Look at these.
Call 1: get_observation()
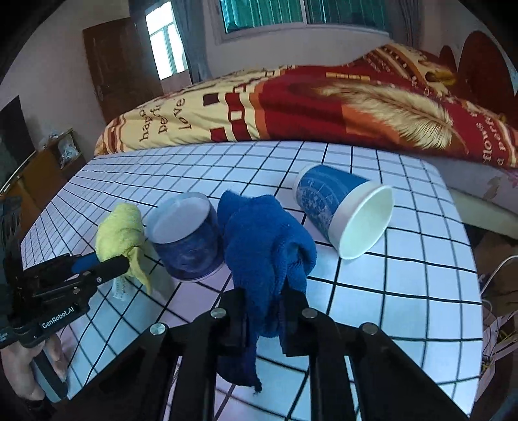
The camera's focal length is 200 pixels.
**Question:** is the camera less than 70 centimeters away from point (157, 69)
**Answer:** no

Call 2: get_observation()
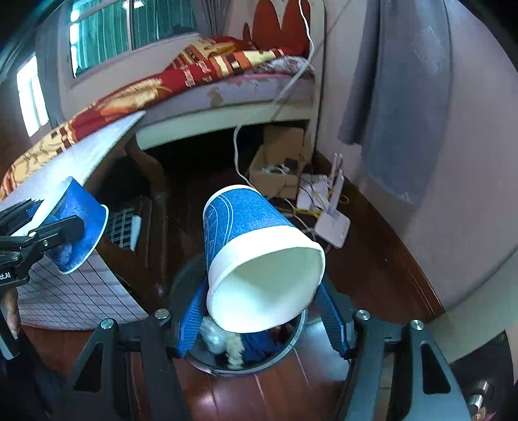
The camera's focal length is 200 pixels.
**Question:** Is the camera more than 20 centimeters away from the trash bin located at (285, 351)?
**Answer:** yes

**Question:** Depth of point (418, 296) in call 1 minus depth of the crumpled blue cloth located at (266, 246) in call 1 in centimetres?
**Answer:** About 2.3 centimeters further away.

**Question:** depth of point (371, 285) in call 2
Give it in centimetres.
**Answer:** Roughly 54.4 centimeters from the viewpoint.

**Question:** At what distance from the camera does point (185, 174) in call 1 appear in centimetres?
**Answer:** It's about 33.1 centimeters away.

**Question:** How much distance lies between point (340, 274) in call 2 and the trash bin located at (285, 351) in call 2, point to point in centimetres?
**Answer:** About 40.4 centimeters, straight-line.

